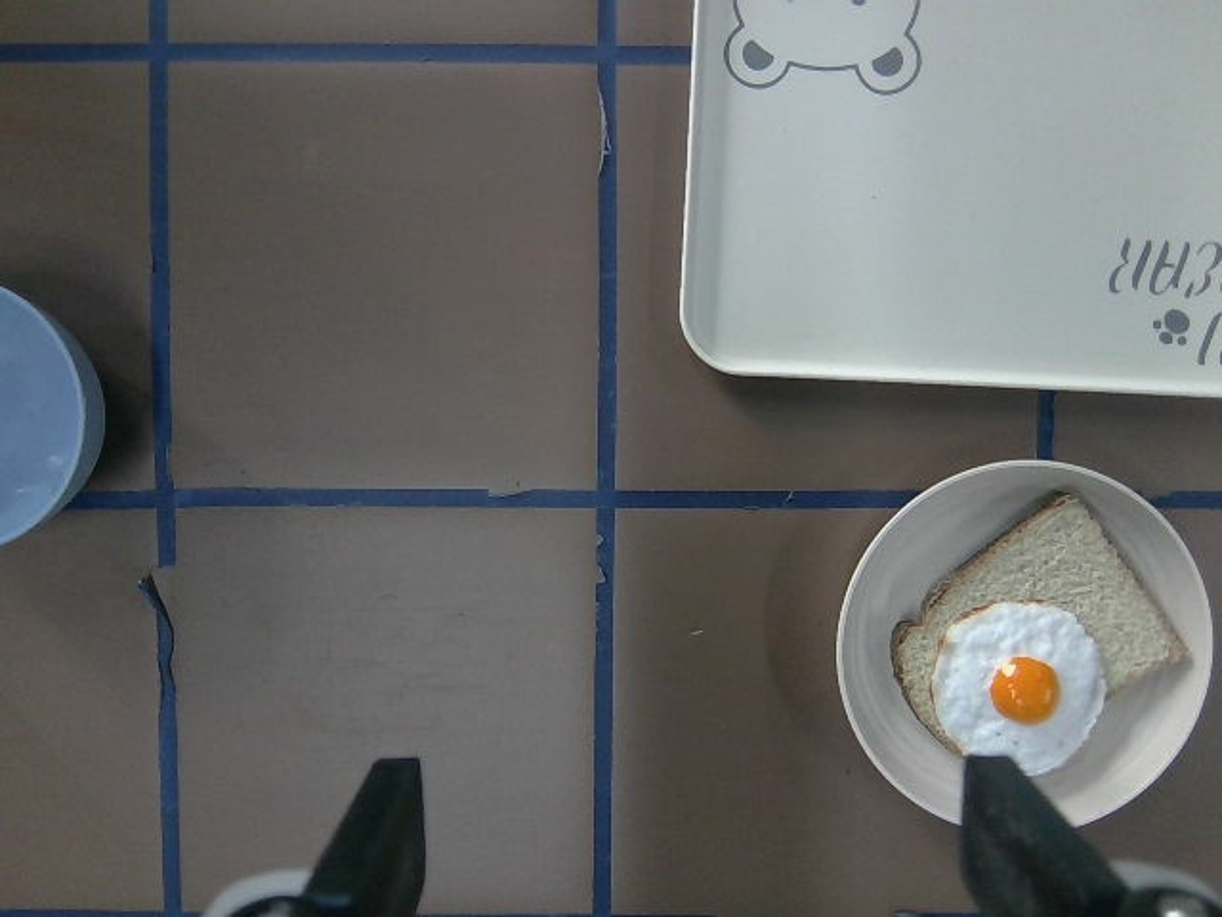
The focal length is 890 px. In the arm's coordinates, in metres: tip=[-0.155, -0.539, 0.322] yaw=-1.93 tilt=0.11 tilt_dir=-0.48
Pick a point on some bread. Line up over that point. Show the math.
Bread: at (1054, 558)
Going straight down, the gripper lands at: (636, 565)
Gap right in the image ≈ 0.219 m
Gap up in the image ≈ 0.000 m
Image right, in the arm's axes = (cos(yaw), sin(yaw)) = (cos(-1.93), sin(-1.93)) = (-0.352, -0.936)
Image up, in the arm's axes = (-sin(yaw), cos(yaw)) = (0.936, -0.352)
Move = gap right × image right + gap up × image up = 0.219 × (-0.352, -0.936) + 0.000 × (0.936, -0.352) = (-0.077, -0.205) m
Goal = tip + move = (-0.155, -0.539) + (-0.077, -0.205) = (-0.232, -0.744) m
Length of the move = √((-0.077)² + (-0.205)²) = 0.219 m
Already lined up (within 0.02 m)? 0.219 ≥ 0.02, so no
